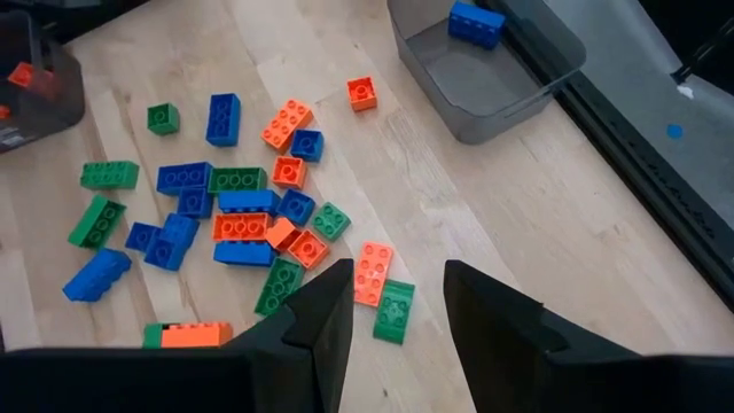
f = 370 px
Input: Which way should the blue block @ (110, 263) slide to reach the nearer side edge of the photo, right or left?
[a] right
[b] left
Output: b
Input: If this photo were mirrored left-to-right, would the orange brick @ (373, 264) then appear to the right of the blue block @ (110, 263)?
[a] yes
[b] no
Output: b
